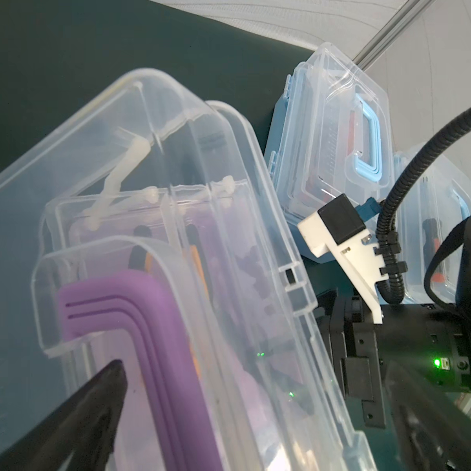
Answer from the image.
Where does the purple handle sit laterally compared with the fingertips?
Answer: 2.4 centimeters left
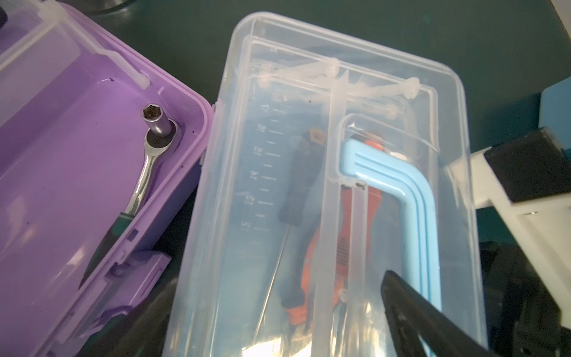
Where does the purple toolbox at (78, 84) sit laterally compared with the fingertips?
Answer: 19.7 centimeters left
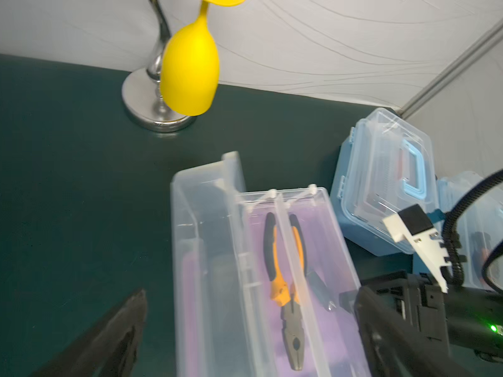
Where does the light blue handle at (417, 191) sit laterally compared with the fingertips?
Answer: 28.7 centimeters right
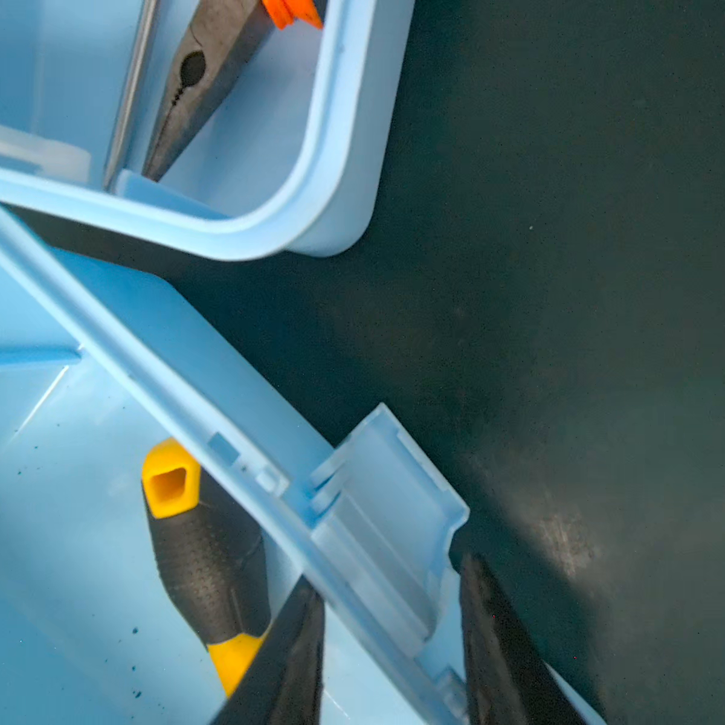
Where does the screwdriver at (206, 534) sit laterally compared with the fingertips?
Answer: 5.7 centimeters left
